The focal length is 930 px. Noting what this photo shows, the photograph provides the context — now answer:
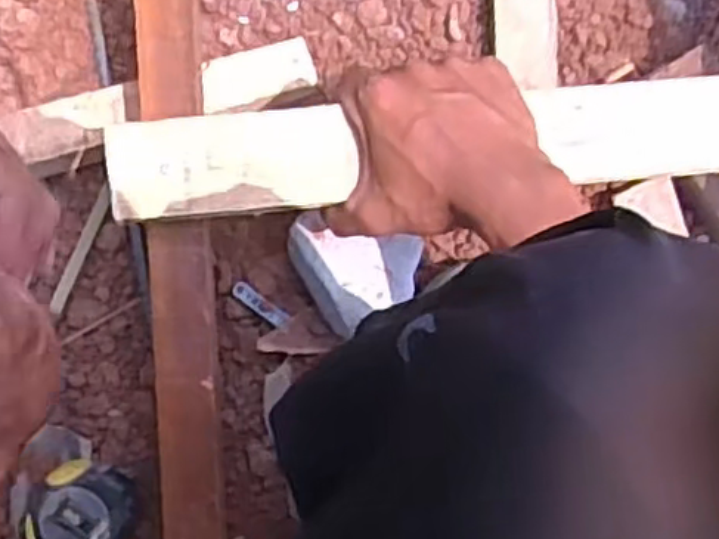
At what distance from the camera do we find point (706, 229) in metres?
0.667

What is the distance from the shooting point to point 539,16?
0.658m

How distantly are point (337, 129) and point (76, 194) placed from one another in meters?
0.230

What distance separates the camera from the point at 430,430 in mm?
207

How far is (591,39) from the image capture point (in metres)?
0.685

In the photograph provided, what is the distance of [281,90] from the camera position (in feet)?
2.078

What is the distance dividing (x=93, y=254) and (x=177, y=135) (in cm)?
16.8

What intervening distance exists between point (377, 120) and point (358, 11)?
0.197 metres

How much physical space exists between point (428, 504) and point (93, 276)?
0.489m

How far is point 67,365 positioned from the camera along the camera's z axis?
2.087 ft

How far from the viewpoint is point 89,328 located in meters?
0.641

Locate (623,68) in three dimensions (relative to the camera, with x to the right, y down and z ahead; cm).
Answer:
(19.1, -14.5, 68.6)

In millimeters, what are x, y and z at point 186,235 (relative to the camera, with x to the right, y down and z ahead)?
(-103, -20, 552)

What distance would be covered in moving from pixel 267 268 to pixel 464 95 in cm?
21.0

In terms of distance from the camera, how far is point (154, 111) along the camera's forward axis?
557mm

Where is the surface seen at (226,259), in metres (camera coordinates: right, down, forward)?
(-0.092, -0.007, 0.642)

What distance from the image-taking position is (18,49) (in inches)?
25.62
